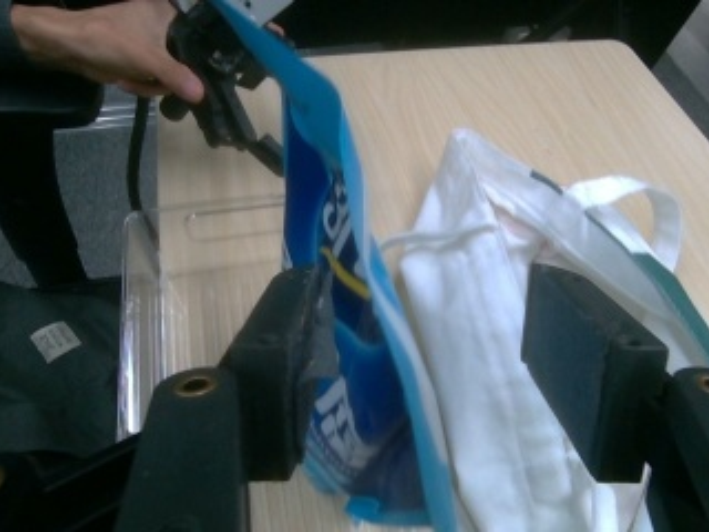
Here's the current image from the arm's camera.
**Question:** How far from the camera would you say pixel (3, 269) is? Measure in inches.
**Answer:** Its depth is about 43.8 in.

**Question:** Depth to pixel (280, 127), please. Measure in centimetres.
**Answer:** It's roughly 49.3 cm from the lens.

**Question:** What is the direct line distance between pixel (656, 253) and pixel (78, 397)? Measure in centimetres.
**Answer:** approx 51.3 cm

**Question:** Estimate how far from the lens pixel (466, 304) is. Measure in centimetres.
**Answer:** That's 30.8 cm.

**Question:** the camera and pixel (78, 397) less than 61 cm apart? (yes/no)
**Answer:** Yes

